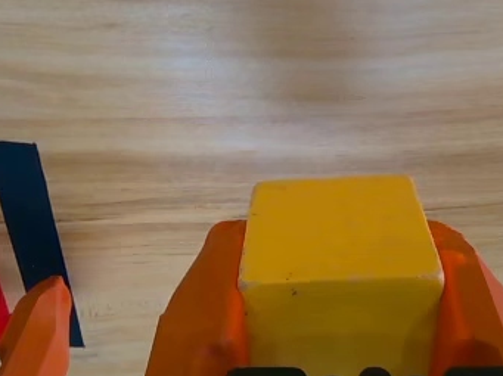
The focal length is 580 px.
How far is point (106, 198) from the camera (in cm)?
23.1
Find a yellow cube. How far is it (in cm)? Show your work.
Location: (341, 282)
Opposite edges: (239, 286), (441, 276)
Size in the image = √((441 - 239)² + (286 - 276)²) = 202 px
Physical size ≈ 3.9 cm
Depth = focal length · physical size / size in the image = 580 · 3.9 / 202 = 11.2 cm
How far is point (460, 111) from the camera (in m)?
0.221
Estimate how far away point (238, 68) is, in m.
0.208
